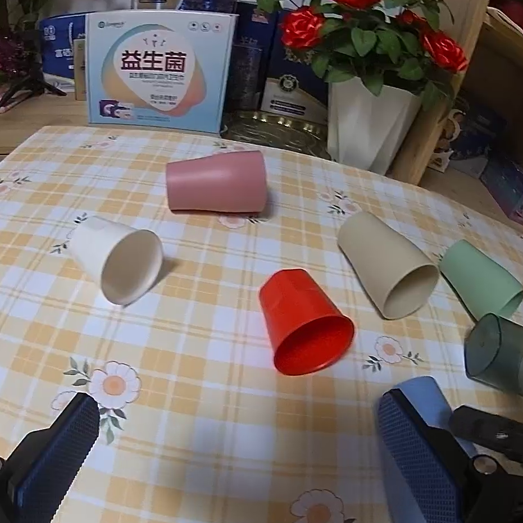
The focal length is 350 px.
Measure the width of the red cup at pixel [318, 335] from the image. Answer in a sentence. That'd be about 55 mm.
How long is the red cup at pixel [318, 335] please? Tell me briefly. About 84 mm, I think.
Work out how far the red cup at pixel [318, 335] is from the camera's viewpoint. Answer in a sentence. I'd estimate 281 mm.
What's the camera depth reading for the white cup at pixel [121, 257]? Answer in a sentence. Its depth is about 263 mm.
